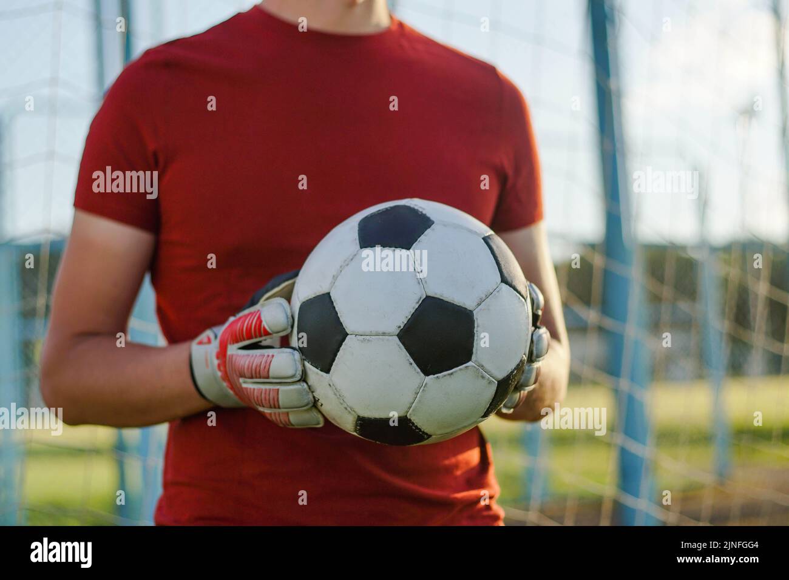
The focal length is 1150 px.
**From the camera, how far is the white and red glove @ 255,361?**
106.7 centimetres.

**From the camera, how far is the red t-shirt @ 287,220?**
116.9 centimetres.

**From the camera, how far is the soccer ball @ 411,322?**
104.7 centimetres.

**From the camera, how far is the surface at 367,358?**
104.7 centimetres.

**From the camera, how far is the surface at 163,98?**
116.6 centimetres.

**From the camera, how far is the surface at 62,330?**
118.5 centimetres.

